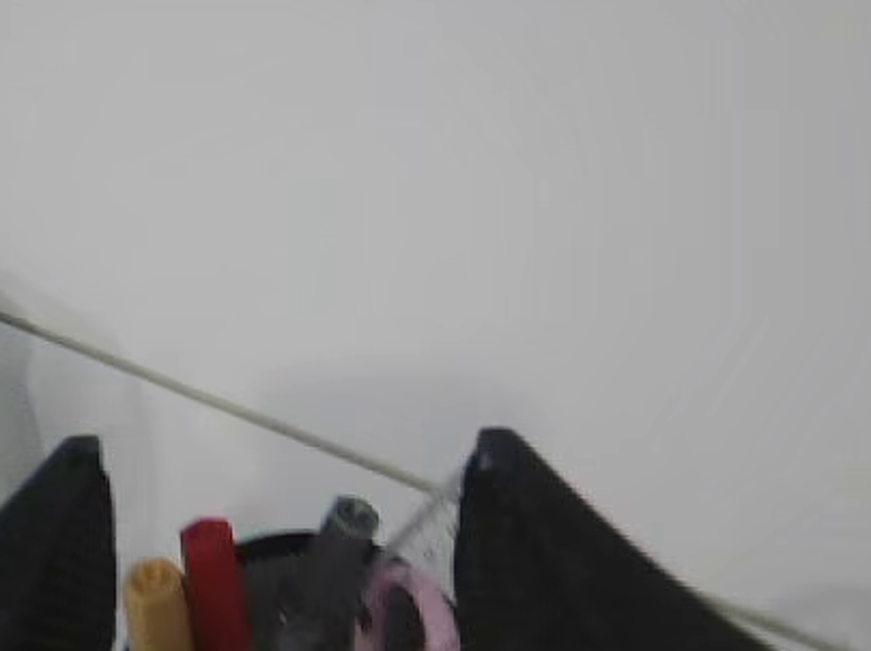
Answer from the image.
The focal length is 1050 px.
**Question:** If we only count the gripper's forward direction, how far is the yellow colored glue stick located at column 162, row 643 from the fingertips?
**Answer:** 2.4 in

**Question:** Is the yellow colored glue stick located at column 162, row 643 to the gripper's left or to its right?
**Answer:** left

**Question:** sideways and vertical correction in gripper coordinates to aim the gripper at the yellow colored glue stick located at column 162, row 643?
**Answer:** left 0.9 in; down 3.4 in

